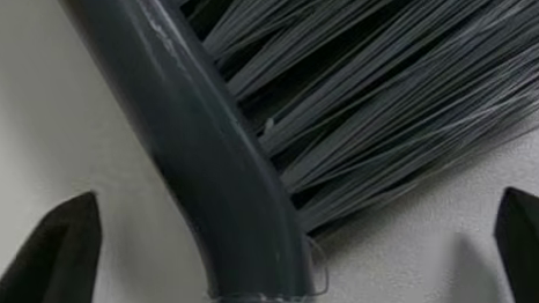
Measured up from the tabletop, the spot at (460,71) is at 26 millimeters.
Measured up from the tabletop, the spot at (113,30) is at 37 millimeters.
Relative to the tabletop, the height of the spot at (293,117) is 27 millimeters.
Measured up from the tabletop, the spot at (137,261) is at 0 millimeters.
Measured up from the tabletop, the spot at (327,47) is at 28 millimeters.
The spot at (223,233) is 32 millimeters above the tabletop.
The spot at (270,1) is 31 millimeters above the tabletop.
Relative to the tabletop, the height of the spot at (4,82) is 0 millimeters.
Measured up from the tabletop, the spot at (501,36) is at 27 millimeters.
